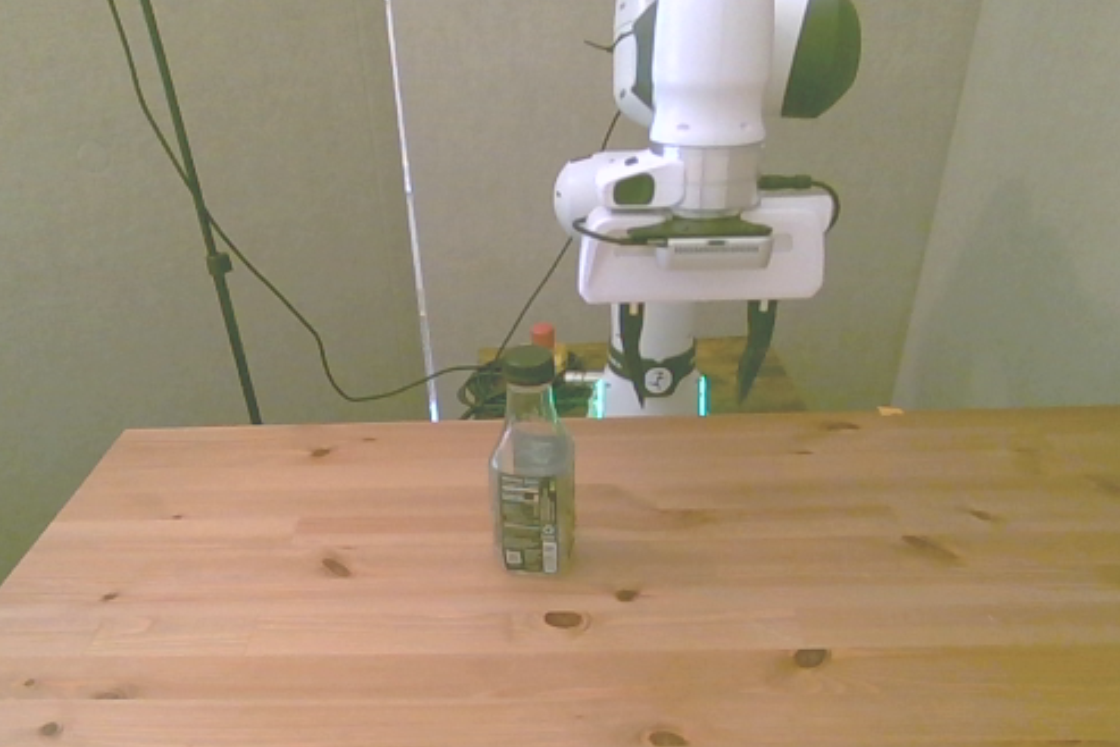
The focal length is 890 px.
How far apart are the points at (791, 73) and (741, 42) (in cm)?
10.3
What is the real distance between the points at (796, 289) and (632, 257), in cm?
13.5
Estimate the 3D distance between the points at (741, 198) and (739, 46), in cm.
10.4
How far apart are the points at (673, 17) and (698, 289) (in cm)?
19.8
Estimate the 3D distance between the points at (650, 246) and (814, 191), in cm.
13.2
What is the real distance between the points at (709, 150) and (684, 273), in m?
0.10
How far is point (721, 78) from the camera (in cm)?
62.2
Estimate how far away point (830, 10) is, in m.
0.68
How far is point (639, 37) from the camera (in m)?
0.68
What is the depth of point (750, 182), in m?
0.67
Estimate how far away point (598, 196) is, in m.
0.68
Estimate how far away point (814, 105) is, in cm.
71.6
